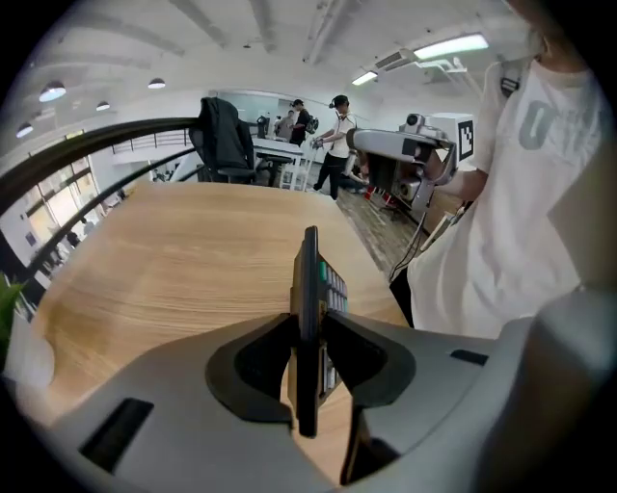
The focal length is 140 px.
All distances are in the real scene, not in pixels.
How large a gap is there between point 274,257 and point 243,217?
0.528ft

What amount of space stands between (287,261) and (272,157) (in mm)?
1216

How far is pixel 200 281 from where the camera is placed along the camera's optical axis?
0.202 meters

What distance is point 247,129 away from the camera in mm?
1010

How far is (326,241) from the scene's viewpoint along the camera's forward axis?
1.187 ft

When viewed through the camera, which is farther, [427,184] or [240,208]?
[240,208]

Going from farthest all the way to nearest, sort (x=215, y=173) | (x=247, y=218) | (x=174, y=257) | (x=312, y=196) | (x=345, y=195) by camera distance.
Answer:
(x=345, y=195), (x=215, y=173), (x=312, y=196), (x=247, y=218), (x=174, y=257)

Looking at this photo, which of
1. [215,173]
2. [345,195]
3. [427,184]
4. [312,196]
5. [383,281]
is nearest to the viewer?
[427,184]

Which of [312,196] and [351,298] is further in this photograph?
[312,196]

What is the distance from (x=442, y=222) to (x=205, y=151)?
3125 millimetres

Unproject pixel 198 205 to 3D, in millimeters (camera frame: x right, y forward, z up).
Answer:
(-312, 354, 111)

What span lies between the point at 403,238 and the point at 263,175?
2957 millimetres

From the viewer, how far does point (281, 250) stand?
30.2cm

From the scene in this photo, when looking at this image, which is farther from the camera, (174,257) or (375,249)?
(375,249)

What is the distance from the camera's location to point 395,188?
7.24 inches

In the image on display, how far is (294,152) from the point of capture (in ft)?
4.898

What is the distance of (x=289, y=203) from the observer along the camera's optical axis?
47.1cm

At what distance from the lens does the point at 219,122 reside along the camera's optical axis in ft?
2.495

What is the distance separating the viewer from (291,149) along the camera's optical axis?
158.7cm

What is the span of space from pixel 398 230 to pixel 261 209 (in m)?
2.672

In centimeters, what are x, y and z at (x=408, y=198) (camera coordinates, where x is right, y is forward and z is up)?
(14.4, 17.9, 6.5)

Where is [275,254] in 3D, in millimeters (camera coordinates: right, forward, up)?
(-65, 289, -21)

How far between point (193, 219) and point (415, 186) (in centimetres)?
45.5
